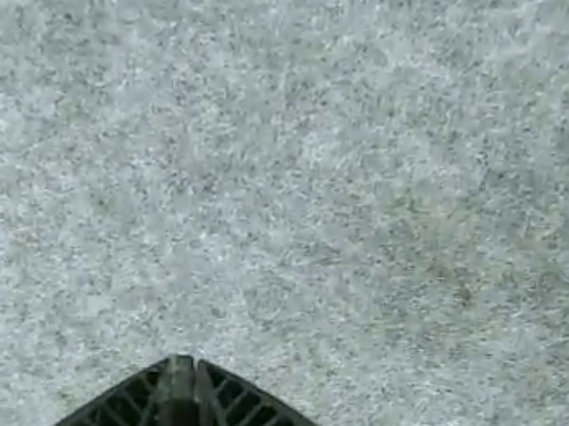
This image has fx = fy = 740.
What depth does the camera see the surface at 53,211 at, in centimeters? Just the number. 18.2
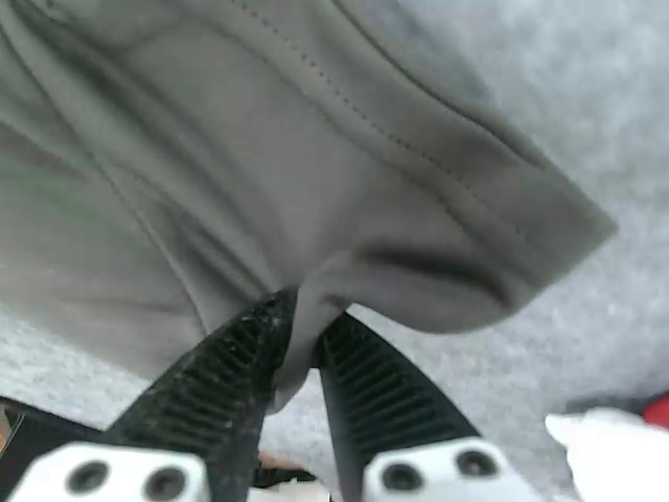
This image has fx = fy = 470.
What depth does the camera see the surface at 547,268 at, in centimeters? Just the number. 12.6
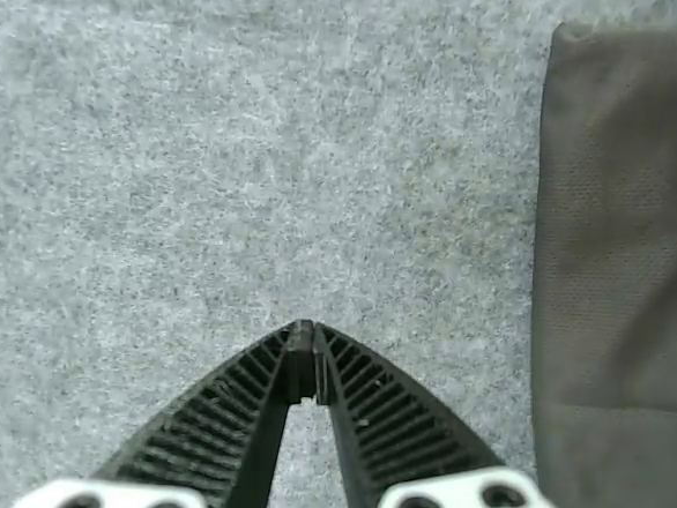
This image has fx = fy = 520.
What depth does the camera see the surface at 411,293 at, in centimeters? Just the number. 17.7
